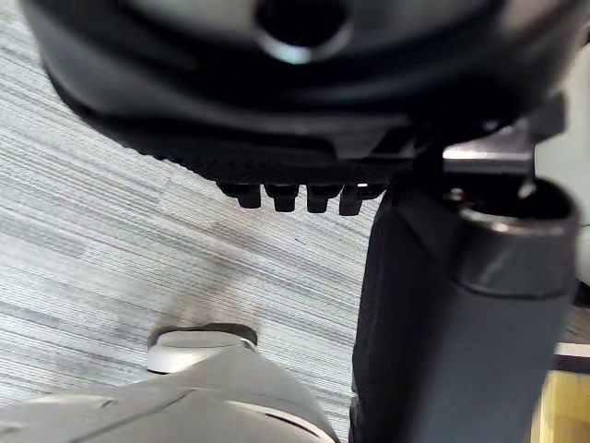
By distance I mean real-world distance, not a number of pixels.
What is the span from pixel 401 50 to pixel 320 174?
0.097ft

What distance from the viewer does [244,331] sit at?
53.7cm

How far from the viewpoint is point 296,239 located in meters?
0.62

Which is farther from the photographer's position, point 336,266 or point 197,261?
point 336,266

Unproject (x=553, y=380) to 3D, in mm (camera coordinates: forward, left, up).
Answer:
(427, -391, -226)

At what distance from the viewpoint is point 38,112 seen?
0.47 metres

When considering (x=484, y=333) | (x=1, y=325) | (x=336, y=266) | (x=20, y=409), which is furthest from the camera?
(x=336, y=266)

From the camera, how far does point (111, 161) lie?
1.646ft

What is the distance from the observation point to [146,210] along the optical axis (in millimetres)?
512

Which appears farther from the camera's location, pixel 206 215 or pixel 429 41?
pixel 206 215

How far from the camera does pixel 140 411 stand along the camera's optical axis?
0.08 metres

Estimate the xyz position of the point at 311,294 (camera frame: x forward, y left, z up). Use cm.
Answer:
(61.2, -1.1, -12.9)

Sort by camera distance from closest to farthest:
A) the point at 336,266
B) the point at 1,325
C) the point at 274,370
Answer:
1. the point at 274,370
2. the point at 1,325
3. the point at 336,266

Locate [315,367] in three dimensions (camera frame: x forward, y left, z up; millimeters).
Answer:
(589, -20, -280)

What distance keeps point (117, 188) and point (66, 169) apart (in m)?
0.08

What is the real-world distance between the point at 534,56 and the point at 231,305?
56.1cm

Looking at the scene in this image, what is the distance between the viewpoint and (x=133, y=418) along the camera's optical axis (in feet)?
0.24

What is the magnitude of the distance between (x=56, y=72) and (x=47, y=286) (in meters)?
0.55

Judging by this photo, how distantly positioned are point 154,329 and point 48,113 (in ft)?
1.39

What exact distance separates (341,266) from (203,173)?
0.60 meters

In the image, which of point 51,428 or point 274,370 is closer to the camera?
point 51,428

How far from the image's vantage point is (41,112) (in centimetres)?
47.2

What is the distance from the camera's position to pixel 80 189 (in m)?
0.48
